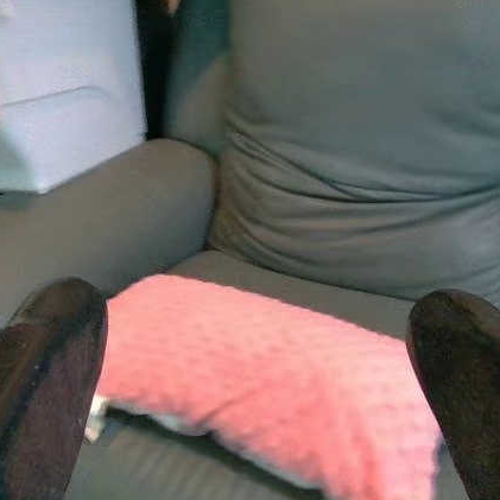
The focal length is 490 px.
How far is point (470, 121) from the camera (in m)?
0.695
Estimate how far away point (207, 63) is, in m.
0.909
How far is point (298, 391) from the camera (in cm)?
46.5
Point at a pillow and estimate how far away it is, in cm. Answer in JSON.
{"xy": [312, 396], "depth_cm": 45.9}
